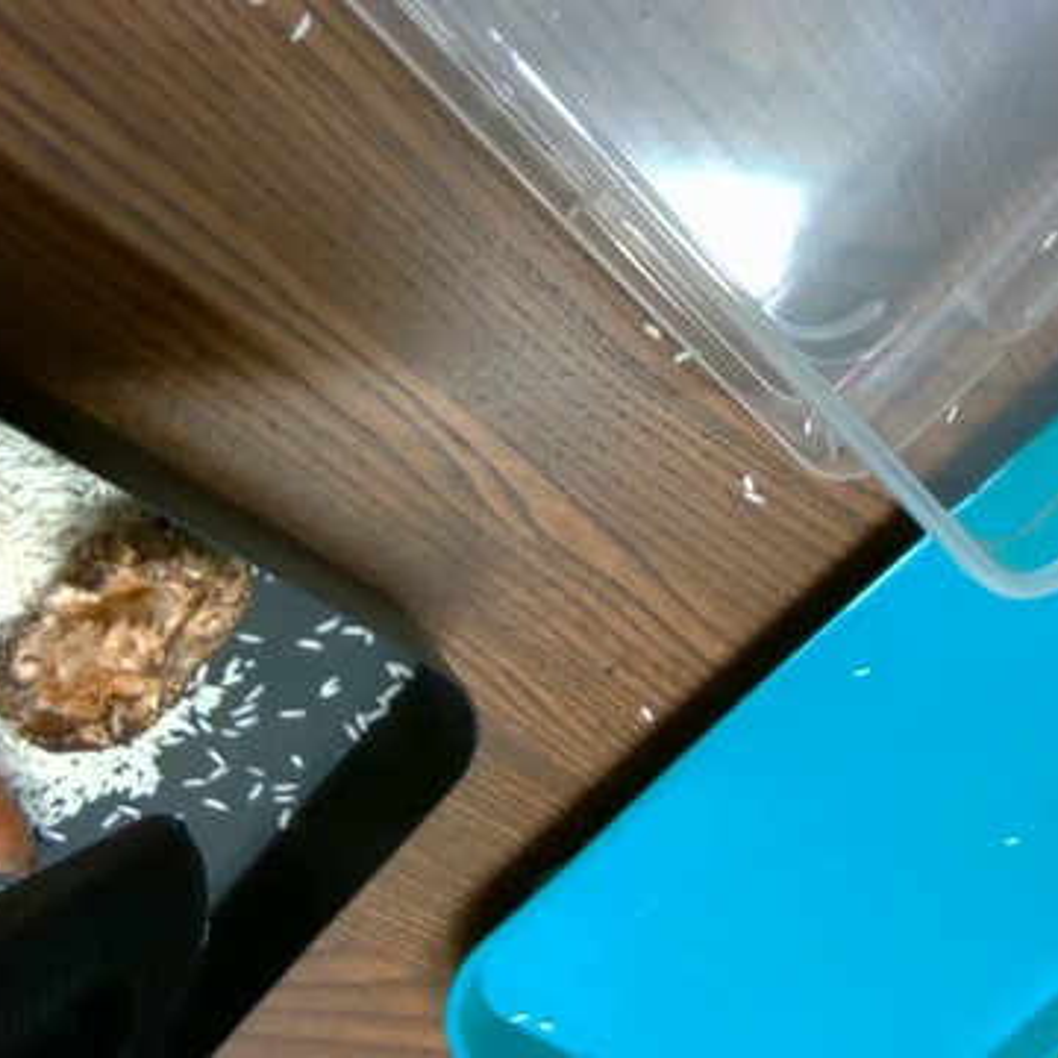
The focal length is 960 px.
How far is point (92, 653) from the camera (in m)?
0.22
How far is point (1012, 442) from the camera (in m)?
0.31
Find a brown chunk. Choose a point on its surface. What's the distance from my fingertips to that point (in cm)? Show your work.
Where the fingertips would meet: at (651, 870), depth ≈ 9.5 cm
Brown chunk: at (133, 621), depth ≈ 21.8 cm
Ahead = object depth - fingertip depth = 21.8 - 9.5 = 12.3 cm
Right of the fingertips ≈ -12.0 cm
Down from the fingertips ≈ -1.3 cm
Distance = sqrt(ahead^2 + right^2 + down^2) = sqrt(12.3^2 + (-12.0)^2 + (-1.3)^2) = 17.2 cm
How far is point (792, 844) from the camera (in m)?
0.35
